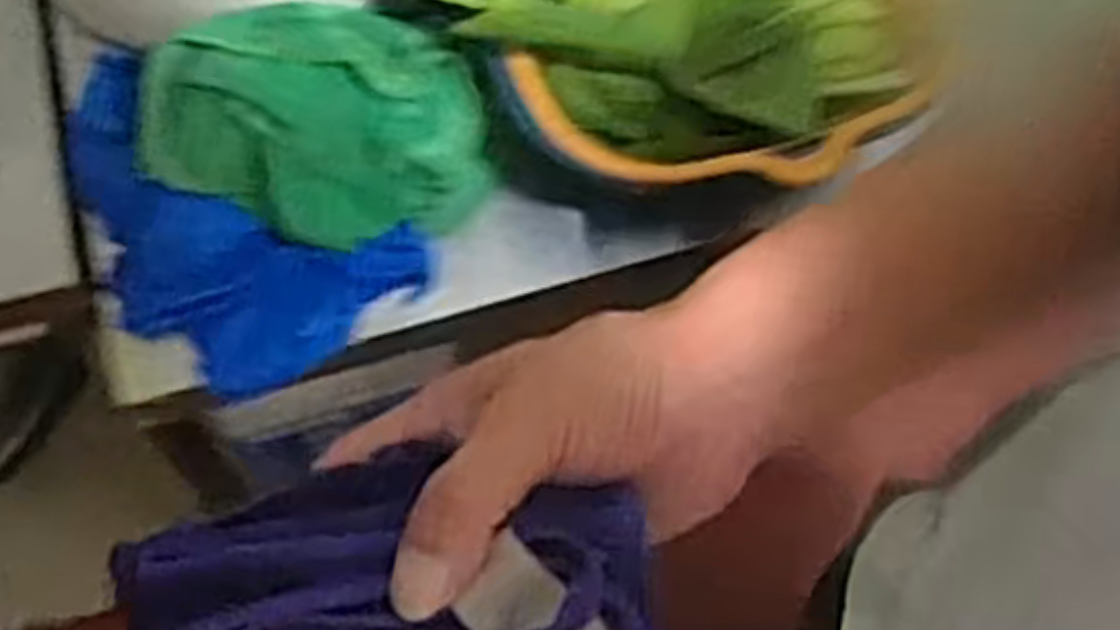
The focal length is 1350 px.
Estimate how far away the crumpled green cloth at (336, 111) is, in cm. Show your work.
Edge pixels: (137, 124), (488, 124)
Real span ≈ 17.5 cm
Span in the image = 488 - 137 = 351 px
Depth = focal length · real span / span in the image = 1350 · 17.5 / 351 = 67.3 cm
